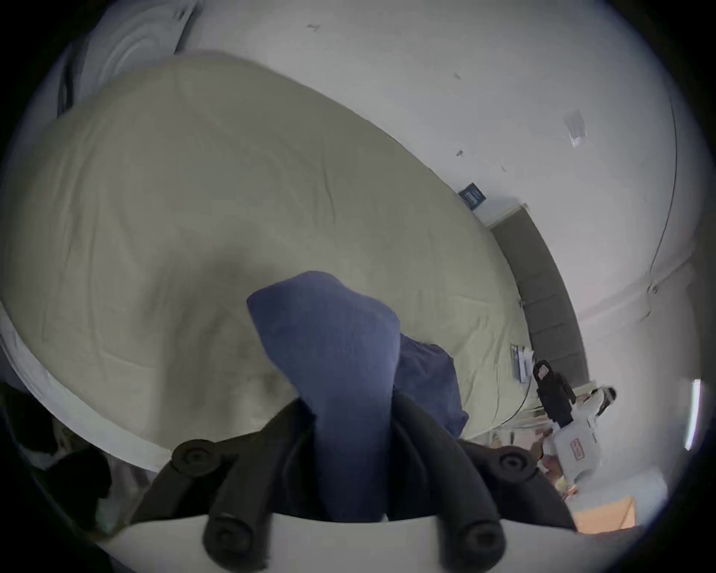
Which is farther away in this picture, the spot at (491, 375) or the spot at (525, 349)?
A: the spot at (491, 375)
B: the spot at (525, 349)
B
Which is farther away in this picture, the spot at (493, 313) or the spot at (270, 129)?
A: the spot at (270, 129)
B: the spot at (493, 313)
B
Which is farther away in this picture, the spot at (514, 205) or the spot at (424, 322)?
A: the spot at (514, 205)
B: the spot at (424, 322)
A
Q: distance between the spot at (514, 205) and the spot at (519, 322)?
A: 45.7 cm
B: 85.5 cm
C: 159.9 cm
B
I'd like the distance from the camera to the spot at (519, 322).
A: 81.1 cm
B: 57.8 cm
A
Quick check: how far is the spot at (525, 349) from the spot at (491, 375)?
A: 45.0 cm
B: 69.5 cm
A
